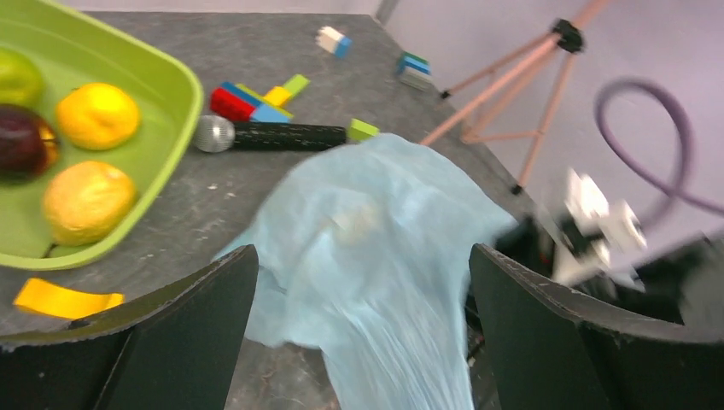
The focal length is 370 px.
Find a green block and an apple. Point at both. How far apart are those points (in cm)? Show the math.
Green block: pixel (297, 81), depth ≈ 65.3 cm
Apple: pixel (28, 141), depth ≈ 34.5 cm
Offset in the image plane ≈ 25.2 cm
Depth offset = 65.3 − 34.5 = 30.8 cm
Distance = √(offset in the image plane² + depth offset²) = √(25.2² + 30.8²) = 39.8 cm
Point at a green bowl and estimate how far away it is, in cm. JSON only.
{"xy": [81, 51], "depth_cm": 43.8}
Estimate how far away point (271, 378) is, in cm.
39.6
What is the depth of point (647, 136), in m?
0.66
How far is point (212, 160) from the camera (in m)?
0.51
